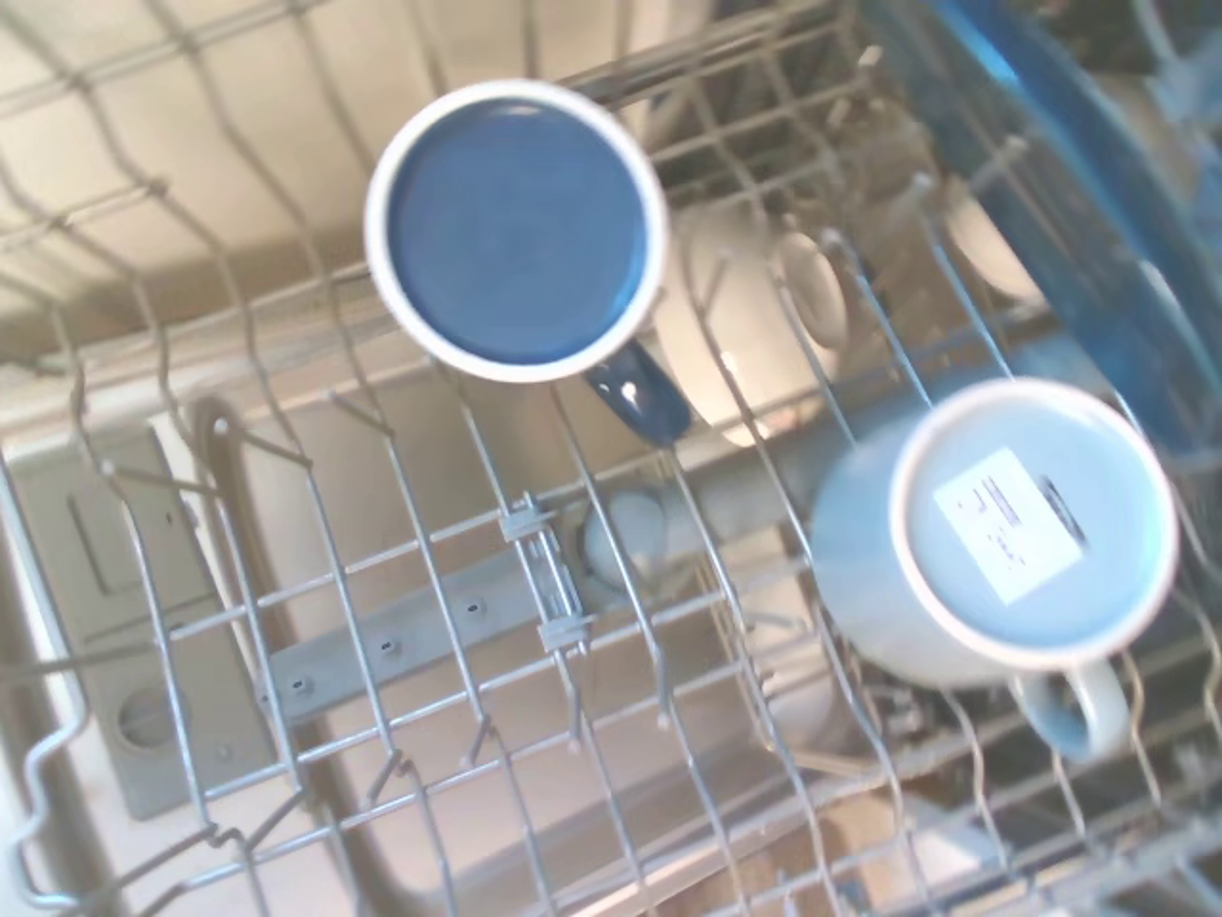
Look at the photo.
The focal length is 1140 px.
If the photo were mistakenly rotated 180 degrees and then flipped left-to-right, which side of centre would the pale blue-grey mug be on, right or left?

Right

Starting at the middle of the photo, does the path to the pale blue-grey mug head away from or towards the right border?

Towards

